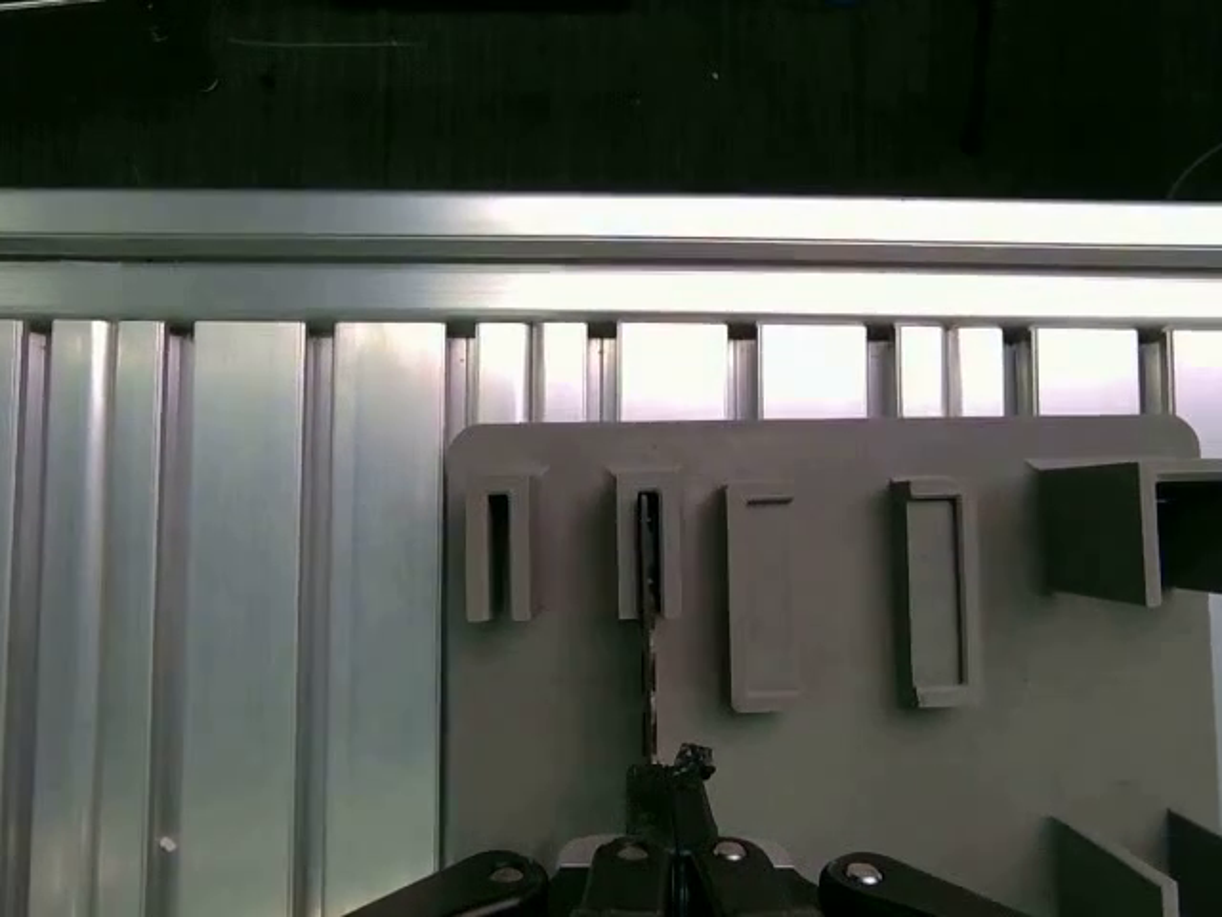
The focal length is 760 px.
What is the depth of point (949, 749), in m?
0.203
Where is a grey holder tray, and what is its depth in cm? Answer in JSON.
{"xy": [892, 673], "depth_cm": 20.3}
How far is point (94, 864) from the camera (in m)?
0.203
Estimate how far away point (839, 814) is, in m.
0.202
